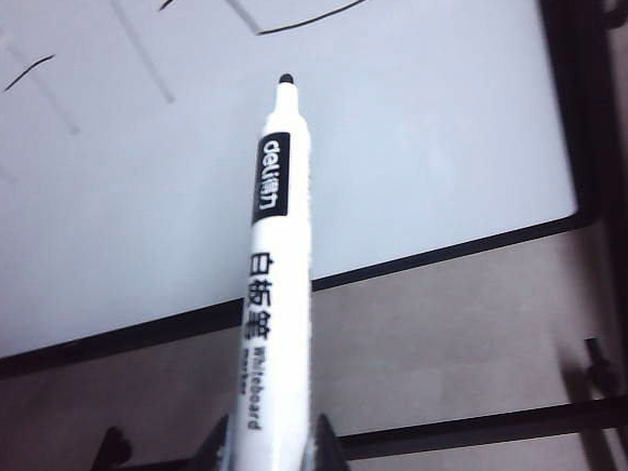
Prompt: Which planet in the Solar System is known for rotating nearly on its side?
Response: Uranus

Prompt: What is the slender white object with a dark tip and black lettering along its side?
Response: It is a whiteboard marker.

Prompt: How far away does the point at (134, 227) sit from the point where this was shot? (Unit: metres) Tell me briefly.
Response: Roughly 0.502 meters.

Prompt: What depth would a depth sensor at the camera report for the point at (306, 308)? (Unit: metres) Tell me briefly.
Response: Roughly 0.109 meters.

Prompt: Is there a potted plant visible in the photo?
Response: No, there is no potted plant visible in the photo.

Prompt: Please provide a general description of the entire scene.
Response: A white whiteboard marker with a black tip and black printed text is held upright in front of the camera. Behind it is a white board with a dark frame and a few dark strokes drawn on its surface. Below the board are a greyish surface and dark bars that appear to belong to a stand or frame.

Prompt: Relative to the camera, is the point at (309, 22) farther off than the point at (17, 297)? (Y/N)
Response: N.

